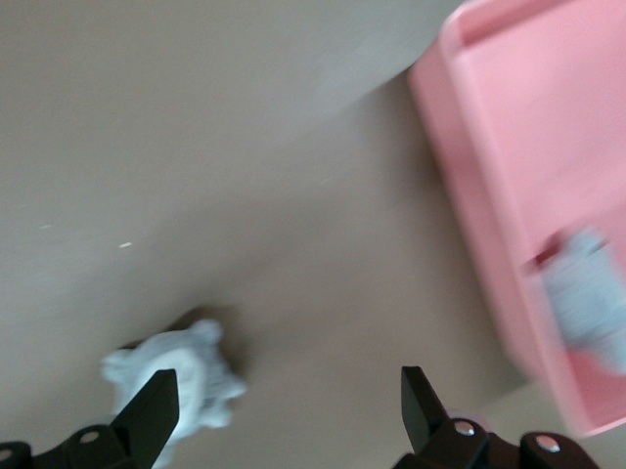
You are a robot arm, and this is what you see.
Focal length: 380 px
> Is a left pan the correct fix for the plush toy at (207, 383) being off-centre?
yes
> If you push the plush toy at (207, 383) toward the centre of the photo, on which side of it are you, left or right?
left
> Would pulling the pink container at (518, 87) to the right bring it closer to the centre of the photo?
no
